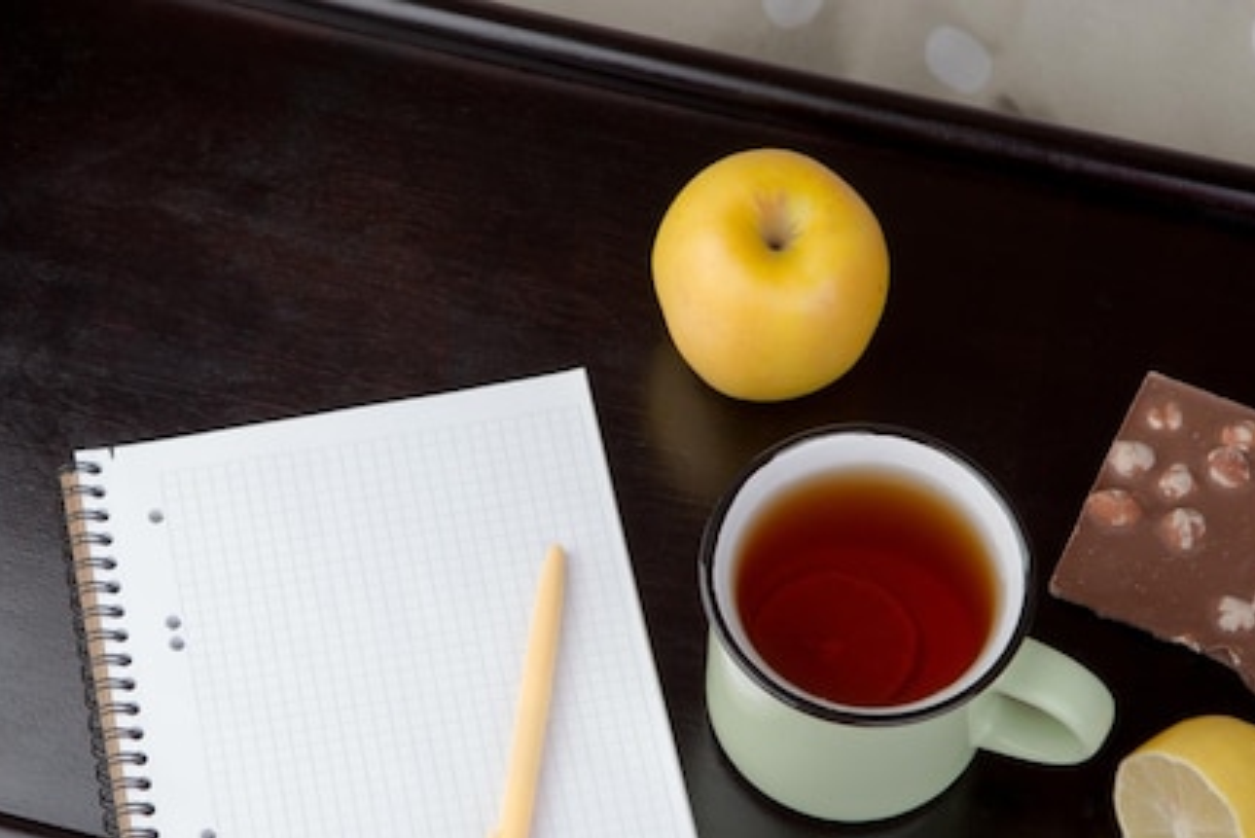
Query: Camera distance of the lemon half located at x=1212, y=810?
Result: 1073 mm
Query: Tell me the distance from the camera to the yellow apple located at x=769, y=275.
Result: 1114 mm
Query: Which sits closer to the camera, point x=1113, y=68 or point x=1250, y=664, in this frame?
Result: Point x=1250, y=664
Query: What depth does the camera see the notebook located at x=375, y=728 at?
Result: 1109 mm
Query: how far is the lemon half located at x=1212, y=810 from the pen located at x=520, y=781 in real life
Result: 214 mm
